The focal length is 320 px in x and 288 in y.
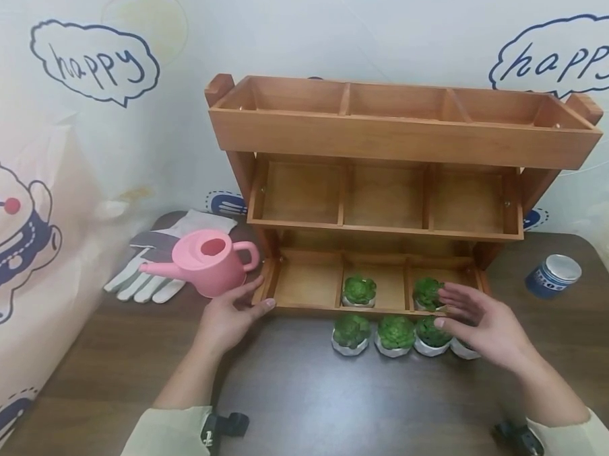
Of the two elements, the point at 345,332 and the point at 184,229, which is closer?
the point at 345,332

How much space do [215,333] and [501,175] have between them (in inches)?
20.38

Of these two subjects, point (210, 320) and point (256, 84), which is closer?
point (256, 84)

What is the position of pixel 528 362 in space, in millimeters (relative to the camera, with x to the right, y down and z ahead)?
(273, 184, 353)

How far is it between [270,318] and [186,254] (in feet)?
0.622

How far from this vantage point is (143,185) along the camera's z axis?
0.694 m

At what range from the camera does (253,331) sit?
0.578 m

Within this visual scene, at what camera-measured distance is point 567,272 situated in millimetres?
505

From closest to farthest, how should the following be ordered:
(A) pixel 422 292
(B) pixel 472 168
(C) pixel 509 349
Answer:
(C) pixel 509 349
(B) pixel 472 168
(A) pixel 422 292

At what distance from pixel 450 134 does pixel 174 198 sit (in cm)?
63.2

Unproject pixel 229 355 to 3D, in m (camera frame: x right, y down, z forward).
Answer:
(-0.121, 0.235, 0.557)

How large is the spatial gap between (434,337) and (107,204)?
67.2 cm

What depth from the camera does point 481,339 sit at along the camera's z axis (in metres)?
0.388

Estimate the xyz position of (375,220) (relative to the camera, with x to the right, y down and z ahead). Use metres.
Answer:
(0.111, -0.012, 0.486)

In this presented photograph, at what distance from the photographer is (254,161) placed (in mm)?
484

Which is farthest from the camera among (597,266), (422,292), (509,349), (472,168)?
(597,266)

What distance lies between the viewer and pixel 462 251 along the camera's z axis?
65.5cm

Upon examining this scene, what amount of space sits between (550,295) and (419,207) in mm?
360

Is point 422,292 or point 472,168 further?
point 422,292

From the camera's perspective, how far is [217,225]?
0.763 m

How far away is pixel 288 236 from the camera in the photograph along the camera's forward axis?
2.417 ft

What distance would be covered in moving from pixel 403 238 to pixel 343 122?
44.6 cm

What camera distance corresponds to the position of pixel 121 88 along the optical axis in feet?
1.536
